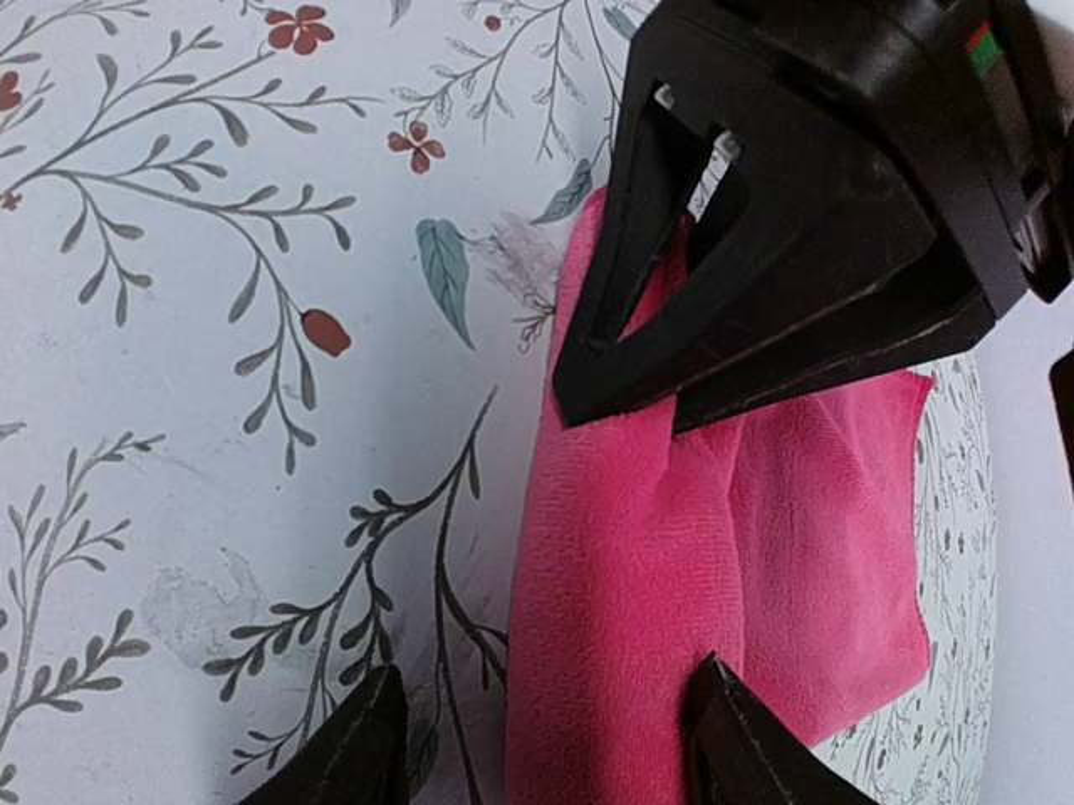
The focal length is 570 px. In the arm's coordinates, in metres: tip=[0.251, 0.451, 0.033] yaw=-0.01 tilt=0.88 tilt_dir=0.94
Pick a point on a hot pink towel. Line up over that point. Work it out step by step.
Hot pink towel: pixel (698, 507)
Spot straight below the gripper: (547, 690)
Gap right in the picture ≈ 0.030 m
Gap up in the picture ≈ 0.032 m
Picture right, in the arm's axes = (cos(yaw), sin(yaw)) = (cos(-0.01), sin(-0.01)) = (1.000, -0.010)
Picture up, in the arm's axes = (-sin(yaw), cos(yaw)) = (0.010, 1.000)
Move = gap right * picture right + gap up * picture up = 0.030 * (1.000, -0.010) + 0.032 * (0.010, 1.000) = (0.030, 0.032) m
Target = tip + move = (0.251, 0.451) + (0.030, 0.032) = (0.281, 0.483) m
Distance to move = sqrt(0.030^2 + 0.032^2) = 0.044 m
Lined up already (within 0.02 m)? 0.044 >= 0.02, so no
